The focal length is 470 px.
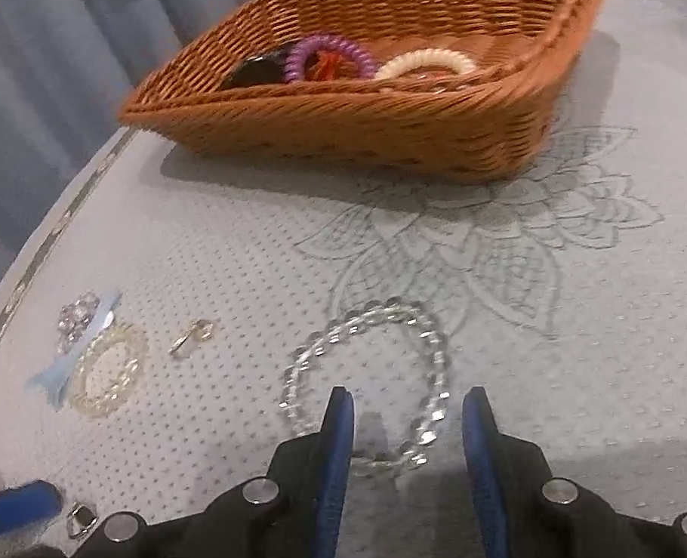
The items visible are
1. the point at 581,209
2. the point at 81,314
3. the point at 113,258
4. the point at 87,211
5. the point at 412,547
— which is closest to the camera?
the point at 412,547

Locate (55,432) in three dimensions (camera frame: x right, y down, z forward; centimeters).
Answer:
(-15.3, 7.6, 19.9)

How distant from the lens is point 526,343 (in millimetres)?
136

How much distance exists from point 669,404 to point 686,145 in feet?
0.428

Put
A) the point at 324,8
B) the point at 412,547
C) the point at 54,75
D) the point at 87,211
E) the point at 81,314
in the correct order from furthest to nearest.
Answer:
the point at 54,75
the point at 87,211
the point at 324,8
the point at 81,314
the point at 412,547

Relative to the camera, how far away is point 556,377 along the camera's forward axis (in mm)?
125

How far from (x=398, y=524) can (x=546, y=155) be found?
16.0 centimetres

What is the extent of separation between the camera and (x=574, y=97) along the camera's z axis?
8.19 inches

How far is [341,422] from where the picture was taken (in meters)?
0.105

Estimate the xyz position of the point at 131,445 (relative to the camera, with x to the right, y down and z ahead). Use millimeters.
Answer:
(-91, 68, 173)

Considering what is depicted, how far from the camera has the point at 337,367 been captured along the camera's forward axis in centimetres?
15.8

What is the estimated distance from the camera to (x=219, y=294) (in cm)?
20.7

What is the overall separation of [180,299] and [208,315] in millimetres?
27

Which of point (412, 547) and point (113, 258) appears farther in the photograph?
point (113, 258)

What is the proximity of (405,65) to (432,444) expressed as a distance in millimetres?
193

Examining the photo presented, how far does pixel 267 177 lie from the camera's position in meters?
0.256

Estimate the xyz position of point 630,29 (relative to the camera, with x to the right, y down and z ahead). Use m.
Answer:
(0.195, -0.182, 0.248)

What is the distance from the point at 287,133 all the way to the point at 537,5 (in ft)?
0.570

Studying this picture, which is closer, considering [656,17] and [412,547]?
[412,547]

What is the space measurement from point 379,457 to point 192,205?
0.199m

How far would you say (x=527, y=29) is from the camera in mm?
243

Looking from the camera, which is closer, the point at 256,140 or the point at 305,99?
the point at 305,99

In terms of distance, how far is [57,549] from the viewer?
0.501ft
